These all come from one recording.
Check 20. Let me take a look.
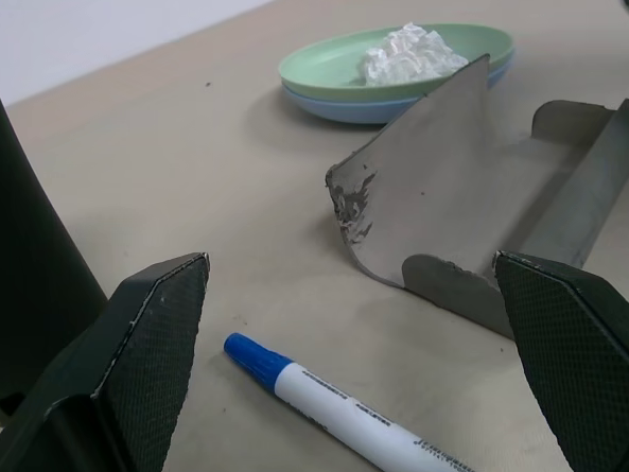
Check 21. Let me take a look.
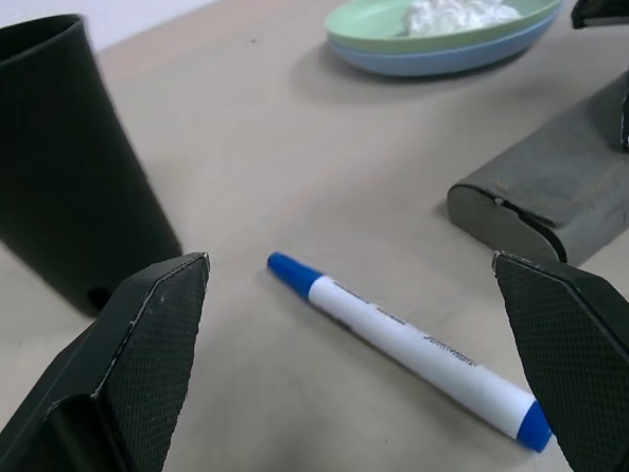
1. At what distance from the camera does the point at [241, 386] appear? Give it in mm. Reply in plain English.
Somewhere near 142 millimeters.
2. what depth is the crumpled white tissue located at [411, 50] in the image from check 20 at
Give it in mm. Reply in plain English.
Its depth is about 300 millimeters.
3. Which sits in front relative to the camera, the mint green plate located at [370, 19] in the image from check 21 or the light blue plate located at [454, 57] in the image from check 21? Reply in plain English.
The light blue plate, it seems.
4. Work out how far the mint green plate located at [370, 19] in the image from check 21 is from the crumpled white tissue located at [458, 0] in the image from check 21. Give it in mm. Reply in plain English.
Roughly 112 millimeters.
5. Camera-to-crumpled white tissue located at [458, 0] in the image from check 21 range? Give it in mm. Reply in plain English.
Close to 294 millimeters.
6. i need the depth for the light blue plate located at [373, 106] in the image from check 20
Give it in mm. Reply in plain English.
It's 270 millimeters away.
